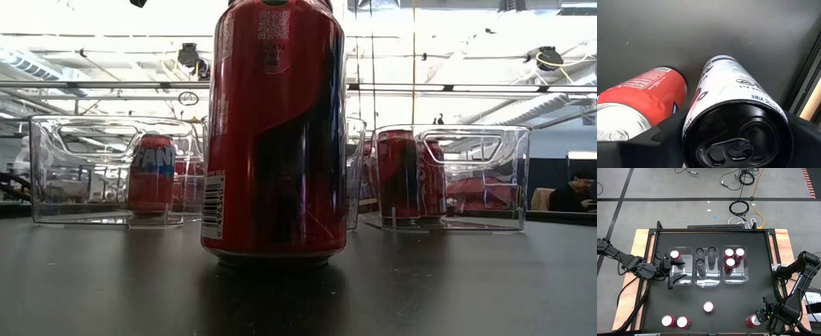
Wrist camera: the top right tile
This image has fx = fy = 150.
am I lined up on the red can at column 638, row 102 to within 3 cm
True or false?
false

